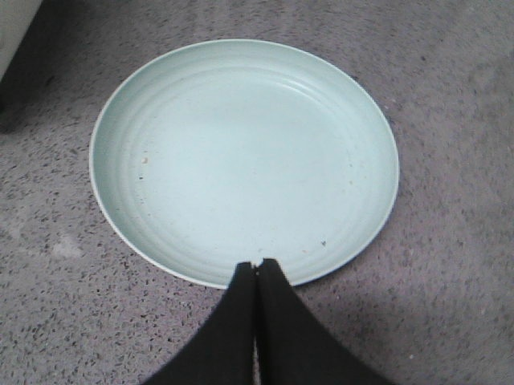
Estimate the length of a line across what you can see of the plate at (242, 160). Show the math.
Actual size ≈ 19.7 cm
Opposite edges: (89, 170), (397, 156)
Size in pixels = √((397 - 89)² + (170 - 156)²) = 308 px
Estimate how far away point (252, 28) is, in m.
0.362
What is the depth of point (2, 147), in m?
0.273
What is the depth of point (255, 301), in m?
0.090
